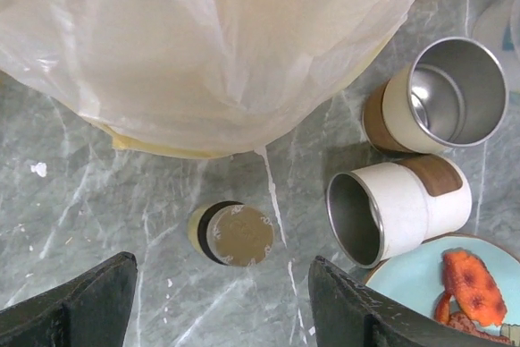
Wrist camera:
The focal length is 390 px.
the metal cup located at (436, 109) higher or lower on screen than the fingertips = higher
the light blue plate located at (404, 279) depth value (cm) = 33.2
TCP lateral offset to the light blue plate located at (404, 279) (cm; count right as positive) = 15.0
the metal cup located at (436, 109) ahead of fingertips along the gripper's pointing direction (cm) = 20.6
